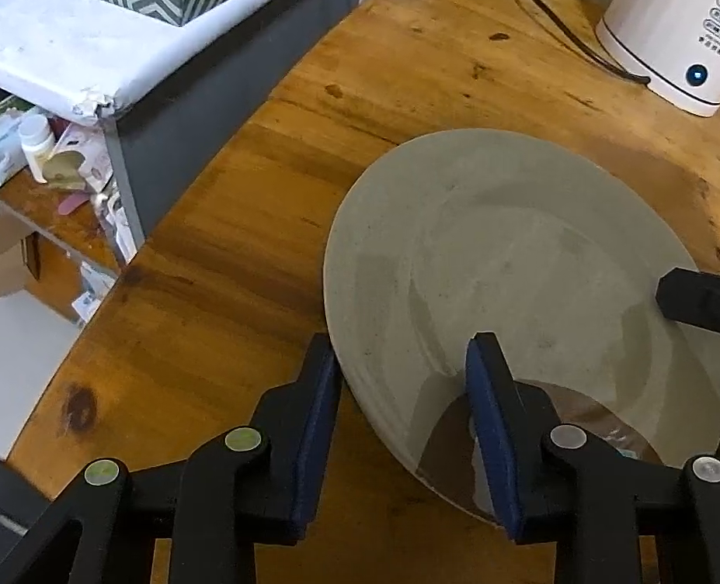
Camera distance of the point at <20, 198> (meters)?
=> 0.458
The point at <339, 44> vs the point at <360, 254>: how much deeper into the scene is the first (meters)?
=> 0.120
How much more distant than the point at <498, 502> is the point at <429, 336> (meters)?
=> 0.052
